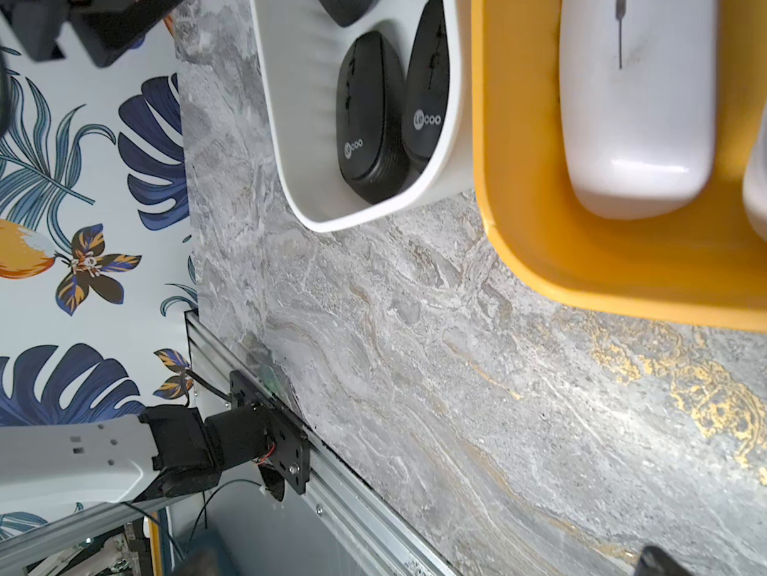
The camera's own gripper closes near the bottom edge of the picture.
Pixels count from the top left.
Relative to the end effector, the glossy white mouse at (639, 12) falls on the right.
The distance separating the yellow bin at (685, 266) from the fingertips is 0.141 m.
Judging by the wrist camera, the tool tip reaches alignment with the glossy white mouse at (639, 12) by moving up.
